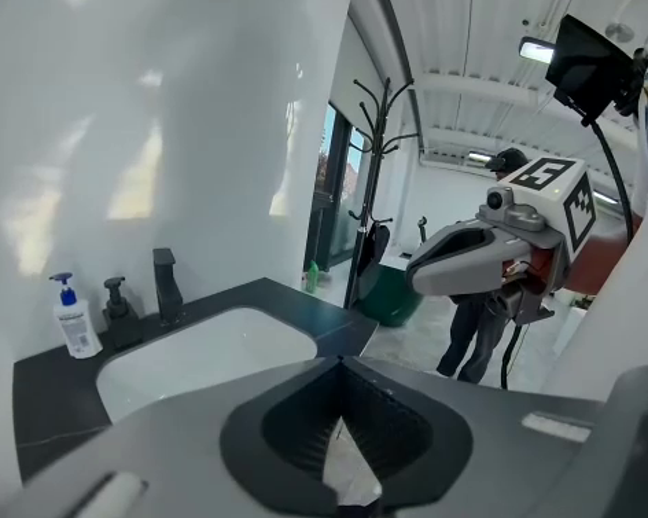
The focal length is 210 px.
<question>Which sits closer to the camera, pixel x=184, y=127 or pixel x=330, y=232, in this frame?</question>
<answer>pixel x=184, y=127</answer>
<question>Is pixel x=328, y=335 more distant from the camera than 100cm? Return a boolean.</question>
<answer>false</answer>
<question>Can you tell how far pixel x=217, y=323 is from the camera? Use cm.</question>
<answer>52.2</answer>
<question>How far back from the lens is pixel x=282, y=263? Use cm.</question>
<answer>90.7</answer>
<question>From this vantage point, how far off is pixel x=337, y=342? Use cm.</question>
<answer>49.4</answer>
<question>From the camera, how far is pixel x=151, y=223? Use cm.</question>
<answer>41.4</answer>
